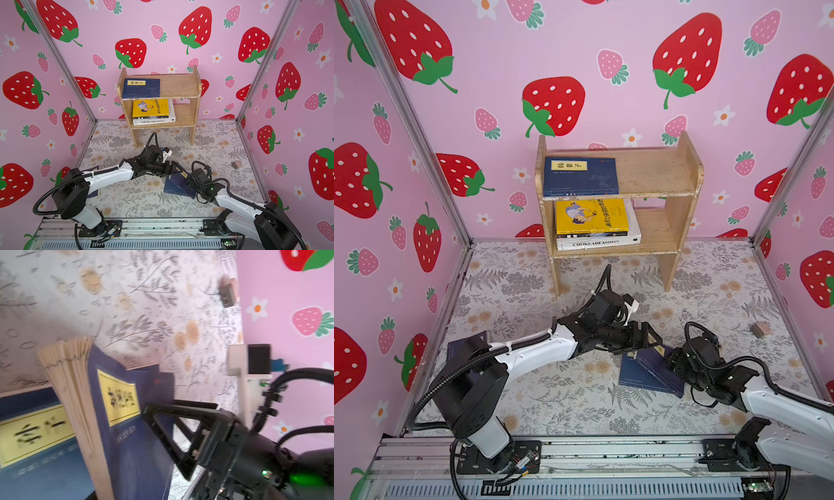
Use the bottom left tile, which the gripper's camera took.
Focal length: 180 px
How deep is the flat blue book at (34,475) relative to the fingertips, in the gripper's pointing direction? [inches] 1.6
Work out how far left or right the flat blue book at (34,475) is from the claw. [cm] 12.0 left
